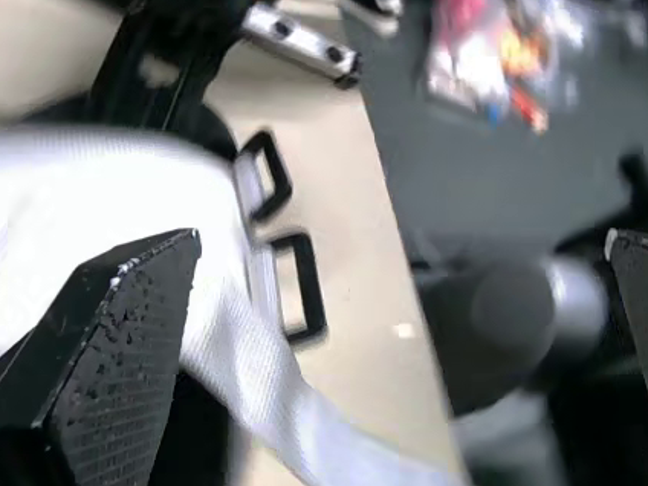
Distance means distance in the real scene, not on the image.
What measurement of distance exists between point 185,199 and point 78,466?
10.5 centimetres

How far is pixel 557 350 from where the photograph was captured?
0.373 metres

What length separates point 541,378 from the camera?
37.8cm

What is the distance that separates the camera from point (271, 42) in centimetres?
20.3

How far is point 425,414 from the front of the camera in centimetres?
20.7

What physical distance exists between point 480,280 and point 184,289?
0.336m

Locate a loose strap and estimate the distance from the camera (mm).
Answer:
(304, 431), 134 mm

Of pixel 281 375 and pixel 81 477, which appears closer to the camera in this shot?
pixel 81 477

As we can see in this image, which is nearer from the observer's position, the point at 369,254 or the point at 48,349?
the point at 48,349

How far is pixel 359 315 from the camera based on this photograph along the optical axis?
0.735ft

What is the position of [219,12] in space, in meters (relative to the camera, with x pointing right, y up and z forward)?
(-0.032, 0.070, 0.179)

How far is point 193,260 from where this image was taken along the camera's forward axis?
0.101m

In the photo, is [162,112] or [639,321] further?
[162,112]

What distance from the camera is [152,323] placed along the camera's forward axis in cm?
8.3

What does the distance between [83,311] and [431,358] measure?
0.169 m

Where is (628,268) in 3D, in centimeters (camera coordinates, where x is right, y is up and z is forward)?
(5.1, -0.4, 9.8)

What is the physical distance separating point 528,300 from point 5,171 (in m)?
0.322

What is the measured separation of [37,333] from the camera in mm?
69
